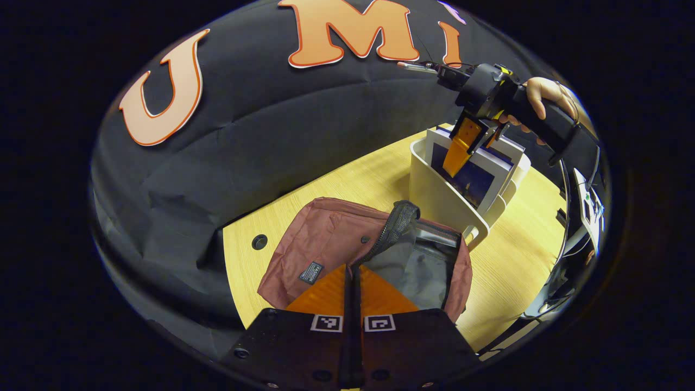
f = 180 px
The estimated distance from the surface at (332, 229) to the surface at (211, 118) is 38 centimetres.
The surface at (332, 163) lies at a distance from the surface at (292, 202) of about 19 centimetres.
Between the surface at (332, 163) and the surface at (211, 118), the lens is nearest to the surface at (211, 118).
Of the surface at (292, 202) and the surface at (425, 252), the camera is farther from the surface at (292, 202).
The image puts the surface at (332, 229) at a depth of 35 centimetres.
